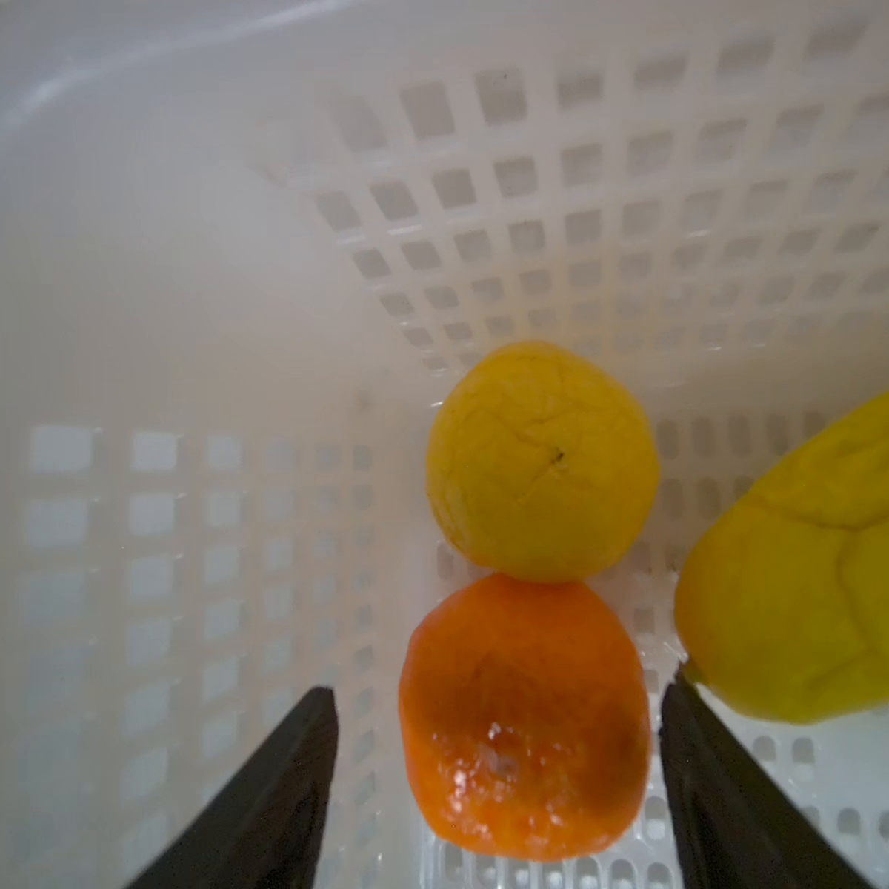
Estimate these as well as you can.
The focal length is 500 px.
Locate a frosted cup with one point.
The camera can't see the frosted cup from here.

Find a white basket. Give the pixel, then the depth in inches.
76,270, 3.0 inches

